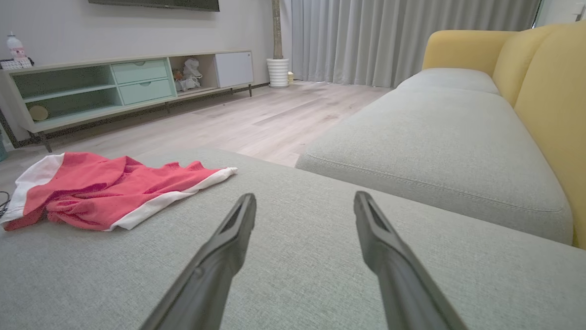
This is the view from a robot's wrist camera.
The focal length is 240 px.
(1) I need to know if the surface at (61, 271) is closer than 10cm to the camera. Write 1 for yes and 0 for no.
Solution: 0
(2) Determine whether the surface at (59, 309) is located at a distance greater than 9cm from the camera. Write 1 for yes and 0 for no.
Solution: 1
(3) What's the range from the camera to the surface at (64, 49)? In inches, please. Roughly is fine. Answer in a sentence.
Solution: The estimated depth of the surface at (64, 49) from the camera is 69in.
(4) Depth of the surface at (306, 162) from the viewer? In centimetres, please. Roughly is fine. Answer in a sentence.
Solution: In this image, the depth of the surface at (306, 162) is roughly 59cm.
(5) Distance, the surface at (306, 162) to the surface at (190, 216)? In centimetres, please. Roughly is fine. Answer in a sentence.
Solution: As the crow flies, the surface at (306, 162) to the surface at (190, 216) is 33cm.
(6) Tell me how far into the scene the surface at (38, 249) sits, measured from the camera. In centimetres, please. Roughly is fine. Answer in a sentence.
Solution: Measured from the camera, the surface at (38, 249) is 27cm away.
